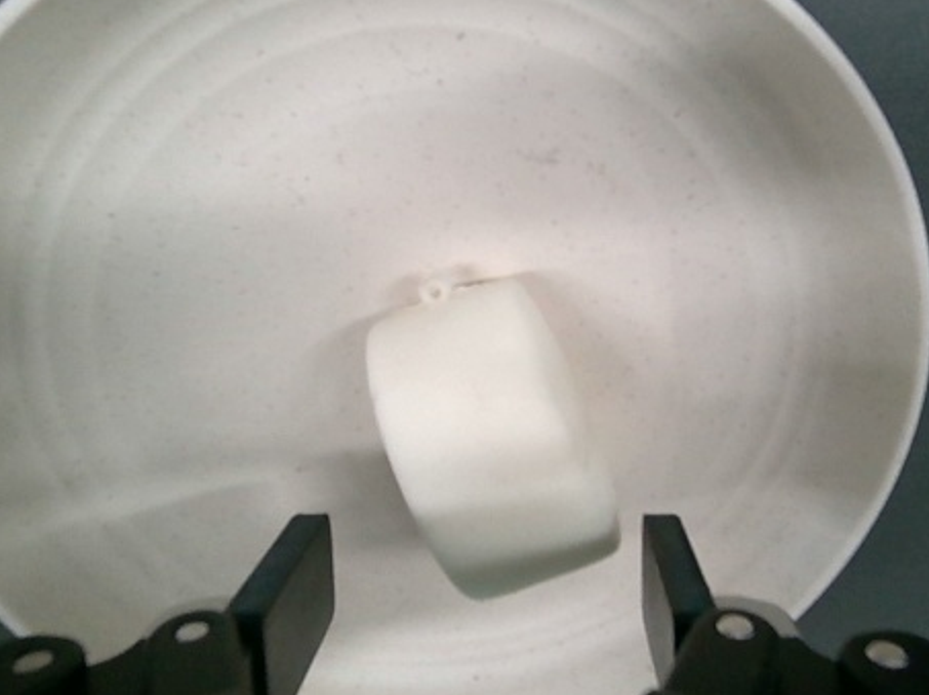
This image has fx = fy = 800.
Q1. Does the smooth matte bun @ (x=487, y=456) measure wider than 0.77 inches across? True or false?
A1. true

Q2. Find the distance between the round speckled plate @ (x=128, y=199) and the camera. Give it in inches. Roughly is fine.
A2. 6 inches

Q3. In this picture, how far from the camera is the smooth matte bun @ (x=487, y=456)? Give it in inches. Roughly is fine.
A3. 6 inches

Q4. What does the smooth matte bun @ (x=487, y=456) measure lengthwise? Give it in inches. Roughly is fine.
A4. 2 inches

